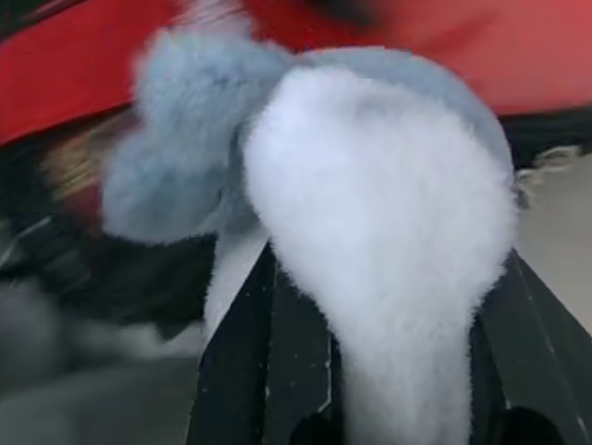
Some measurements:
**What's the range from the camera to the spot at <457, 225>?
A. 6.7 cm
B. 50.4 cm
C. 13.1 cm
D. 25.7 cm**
A. 6.7 cm

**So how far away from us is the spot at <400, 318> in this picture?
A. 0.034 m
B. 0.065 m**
B. 0.065 m

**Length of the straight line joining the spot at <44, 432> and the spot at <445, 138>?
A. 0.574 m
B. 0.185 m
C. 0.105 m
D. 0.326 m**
D. 0.326 m

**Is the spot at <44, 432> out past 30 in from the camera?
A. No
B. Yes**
A. No

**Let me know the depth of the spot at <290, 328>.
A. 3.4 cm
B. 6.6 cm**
B. 6.6 cm

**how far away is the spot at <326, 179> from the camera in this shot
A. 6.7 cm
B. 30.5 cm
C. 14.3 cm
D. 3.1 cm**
A. 6.7 cm

